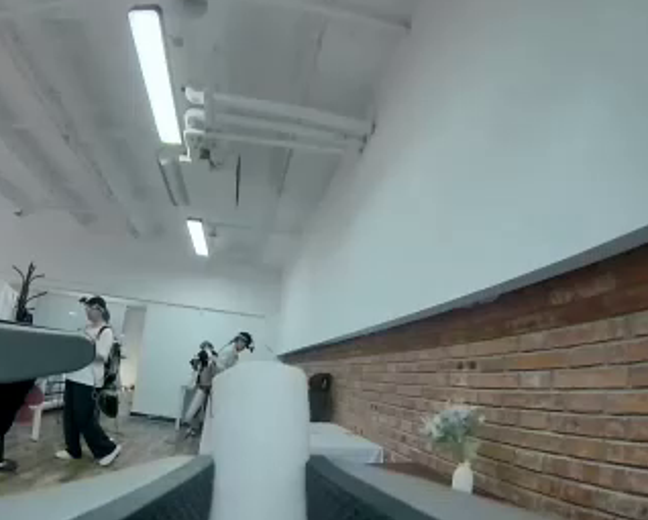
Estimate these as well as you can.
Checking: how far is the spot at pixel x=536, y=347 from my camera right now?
84.5 centimetres
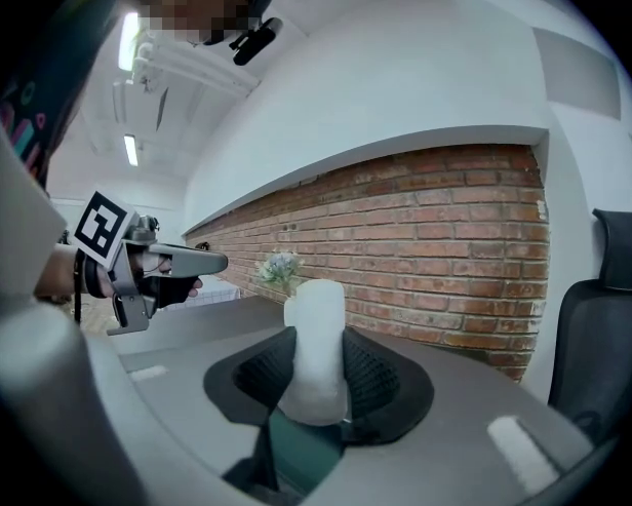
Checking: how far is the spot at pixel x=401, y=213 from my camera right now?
48.6 centimetres
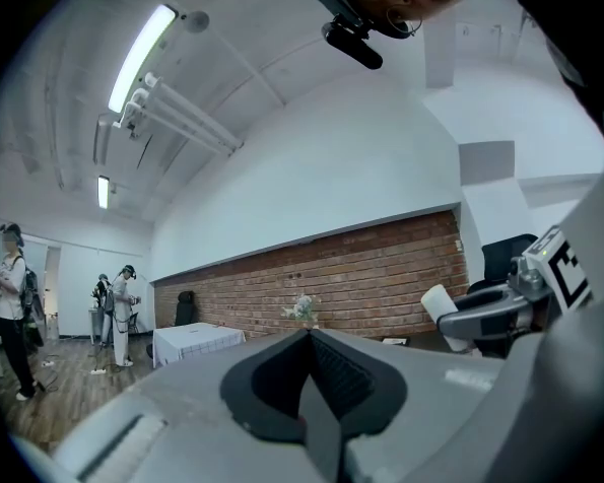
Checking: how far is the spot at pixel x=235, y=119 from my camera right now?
155.4 centimetres
